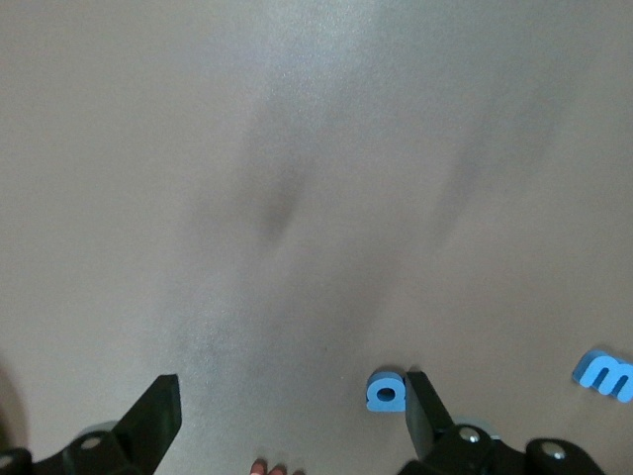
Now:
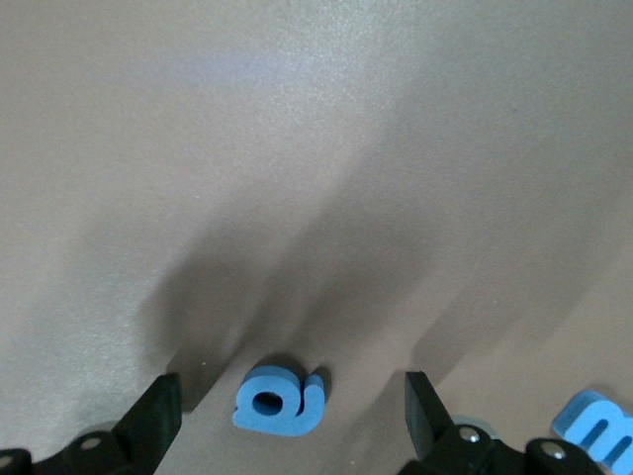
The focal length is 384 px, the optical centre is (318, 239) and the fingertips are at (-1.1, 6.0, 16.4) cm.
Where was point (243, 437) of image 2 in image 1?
[374, 416]
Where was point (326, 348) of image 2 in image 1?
[414, 356]
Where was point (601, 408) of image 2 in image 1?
[602, 360]
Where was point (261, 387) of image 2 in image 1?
[380, 385]
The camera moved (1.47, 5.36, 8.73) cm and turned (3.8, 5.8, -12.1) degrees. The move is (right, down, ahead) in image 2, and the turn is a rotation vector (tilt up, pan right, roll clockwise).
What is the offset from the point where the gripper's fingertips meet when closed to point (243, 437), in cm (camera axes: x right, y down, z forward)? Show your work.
Match in image 1: (374, 416)
Lens distortion: small
Corrected for the turn = (374, 416) rotated by (-3.8, -5.8, 12.1) degrees = (294, 451)
Disparity in x = 294 − 243 = 51 px
Pixels from centre = 294 − 318 = -24 px
Depth = (focal length × move right − pixels from centre × move ahead) / disparity = (384 × 1.47 − (-24) × 8.73) / 51 = (564.48 − (-209.52)) / 51 = 774 / 51 = 15.2 cm
Right of the camera = (x − centre x) × depth / focal length = (243 − 318) × 15.2 / 384 = -3.0 cm
Down from the camera = (y − centre y) × depth / focal length = (437 − 239) × 15.2 / 384 = 7.8 cm
From the fingertips = (right, down, depth) − fingertips = (-3.0, 7.8, 15.2) − (-1.1, 6.0, 16.4) = (-1.9, 1.8, -1.2) cm
Between the fingers? maybe
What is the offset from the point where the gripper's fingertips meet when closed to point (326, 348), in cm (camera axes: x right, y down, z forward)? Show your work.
Match in image 1: (414, 356)
Lens distortion: small
Corrected for the turn = (414, 356) rotated by (-3.8, -5.8, 12.1) degrees = (346, 396)
Disparity in y = 396 − 348 = 48 px
Pixels from centre = 396 − 239 = 157 px
Depth = (focal length × move down − pixels from centre × move ahead) / disparity = (384 × 5.36 − 157 × 8.73) / 48 = (2058.24 − 1370.61) / 48 = 687.63 / 48 = 14.3 cm
Right of the camera = (x − centre x) × depth / focal length = (326 − 318) × 14.3 / 384 = 0.3 cm
Down from the camera = (y − centre y) × depth / focal length = (348 − 239) × 14.3 / 384 = 4.1 cm
From the fingertips = (right, down, depth) − fingertips = (0.3, 4.1, 14.3) − (-1.1, 6.0, 16.4) = (1.4, -1.9, -2.1) cm
Between the fingers? no
